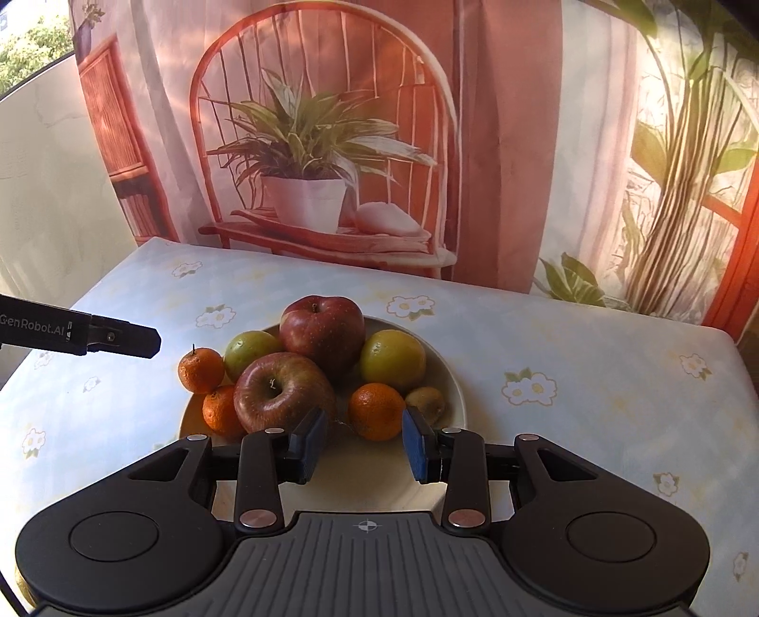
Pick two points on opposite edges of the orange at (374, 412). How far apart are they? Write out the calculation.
True size: about 3.7 cm
Edges: (370, 440), (380, 383)
Size in pixels = sqrt((380 - 370)^2 + (440 - 383)^2) = 58 px
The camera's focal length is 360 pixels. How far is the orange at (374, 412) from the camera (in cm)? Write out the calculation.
Distance from the camera = focal length * true size / size in pixels = 360 * 3.7 / 58 = 23.0 cm
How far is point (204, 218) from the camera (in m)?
0.594
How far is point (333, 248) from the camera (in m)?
0.517
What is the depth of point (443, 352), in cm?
29.1
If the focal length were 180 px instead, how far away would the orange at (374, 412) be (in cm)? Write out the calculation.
Distance from the camera = focal length * true size / size in pixels = 180 * 3.7 / 58 = 11.5 cm
